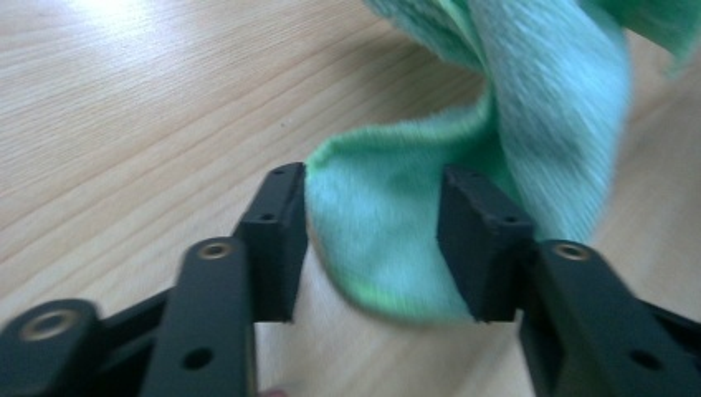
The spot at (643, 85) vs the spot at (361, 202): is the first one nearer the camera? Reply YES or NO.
NO
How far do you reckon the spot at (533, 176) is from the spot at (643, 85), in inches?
6.1 inches
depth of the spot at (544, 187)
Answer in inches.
3.9 inches
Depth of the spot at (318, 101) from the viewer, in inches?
6.4 inches
